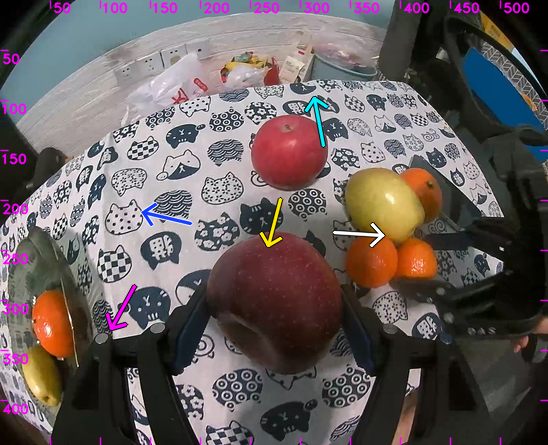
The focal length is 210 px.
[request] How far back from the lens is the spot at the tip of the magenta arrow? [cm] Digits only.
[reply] 12.5
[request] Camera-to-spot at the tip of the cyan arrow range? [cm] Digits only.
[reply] 25.2
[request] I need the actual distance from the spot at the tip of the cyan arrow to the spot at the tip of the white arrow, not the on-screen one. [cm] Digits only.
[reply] 21.5
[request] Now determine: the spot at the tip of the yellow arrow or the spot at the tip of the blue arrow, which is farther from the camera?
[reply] spot at the tip of the blue arrow
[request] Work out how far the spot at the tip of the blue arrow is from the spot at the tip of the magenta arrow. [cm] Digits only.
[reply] 11.3
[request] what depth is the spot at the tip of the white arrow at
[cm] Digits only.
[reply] 16.3
